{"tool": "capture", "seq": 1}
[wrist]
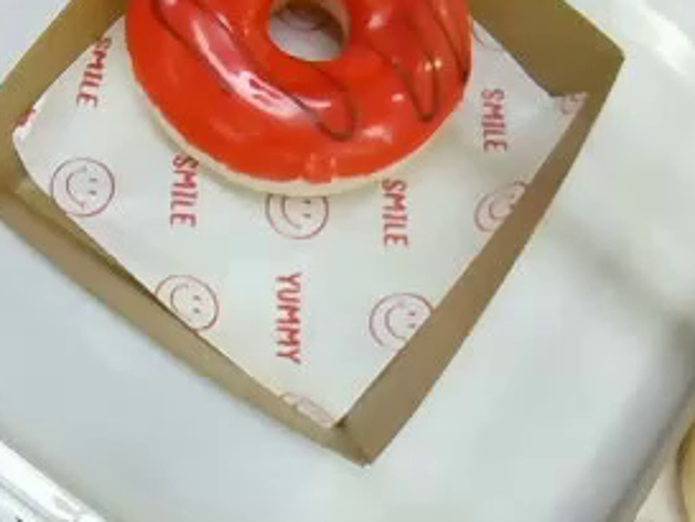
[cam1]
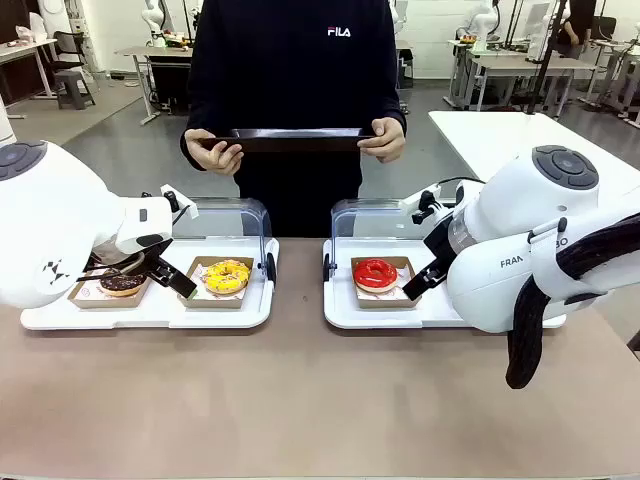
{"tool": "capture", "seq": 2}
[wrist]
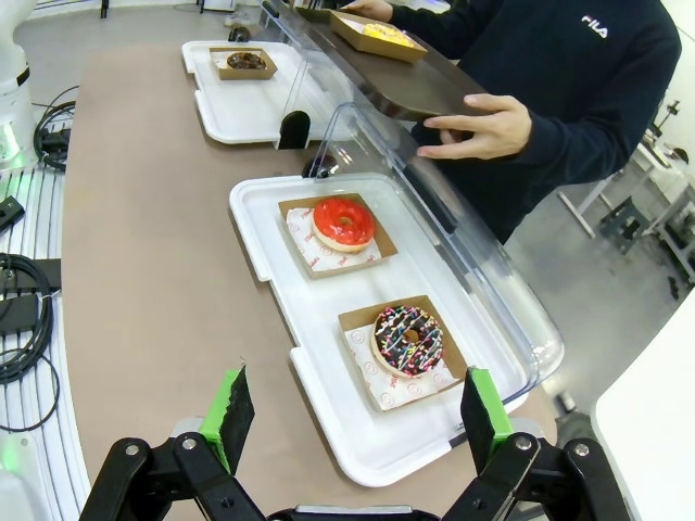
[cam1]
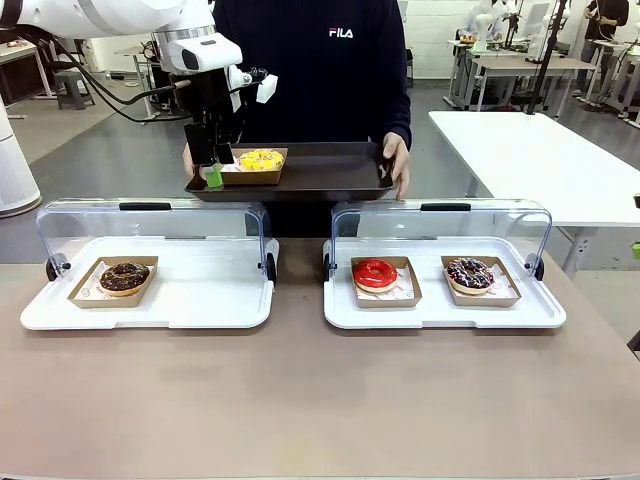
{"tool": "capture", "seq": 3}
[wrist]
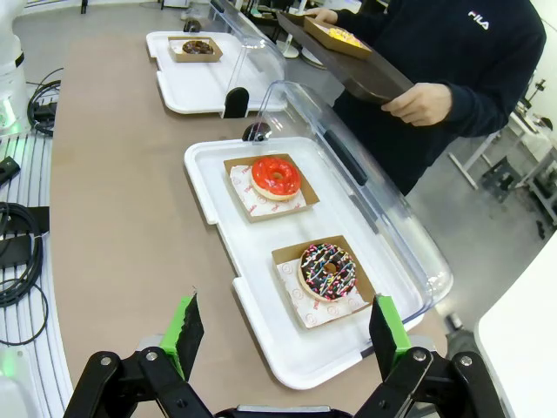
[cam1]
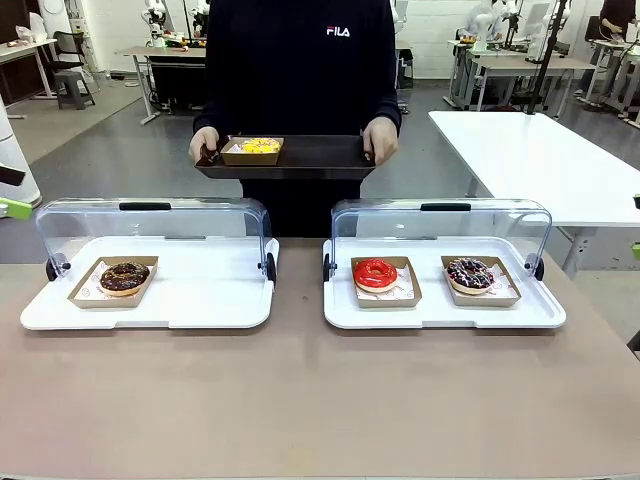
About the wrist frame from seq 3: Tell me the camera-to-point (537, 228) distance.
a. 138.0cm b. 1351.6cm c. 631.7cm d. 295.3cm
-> d
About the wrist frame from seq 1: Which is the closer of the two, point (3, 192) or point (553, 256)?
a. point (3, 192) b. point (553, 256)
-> a
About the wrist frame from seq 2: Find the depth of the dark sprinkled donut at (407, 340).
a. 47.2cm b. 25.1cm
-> a
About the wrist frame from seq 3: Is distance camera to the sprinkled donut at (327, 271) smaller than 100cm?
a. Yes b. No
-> a
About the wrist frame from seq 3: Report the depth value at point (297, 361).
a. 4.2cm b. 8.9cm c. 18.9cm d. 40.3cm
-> d
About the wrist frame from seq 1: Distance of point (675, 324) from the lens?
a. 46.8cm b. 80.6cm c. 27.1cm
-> c
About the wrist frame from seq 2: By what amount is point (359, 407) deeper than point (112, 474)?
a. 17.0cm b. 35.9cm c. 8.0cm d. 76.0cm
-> b
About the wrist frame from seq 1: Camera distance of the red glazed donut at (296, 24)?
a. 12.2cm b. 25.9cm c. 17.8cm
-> b
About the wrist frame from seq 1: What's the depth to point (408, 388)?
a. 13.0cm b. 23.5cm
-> b
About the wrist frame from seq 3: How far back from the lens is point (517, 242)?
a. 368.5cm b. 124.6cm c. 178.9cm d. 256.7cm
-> d
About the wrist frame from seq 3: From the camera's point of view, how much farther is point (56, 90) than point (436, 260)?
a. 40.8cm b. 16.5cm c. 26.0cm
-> a
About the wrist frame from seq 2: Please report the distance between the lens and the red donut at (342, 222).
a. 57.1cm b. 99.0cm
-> a
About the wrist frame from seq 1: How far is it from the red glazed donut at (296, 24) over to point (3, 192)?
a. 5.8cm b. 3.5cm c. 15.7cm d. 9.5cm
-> d
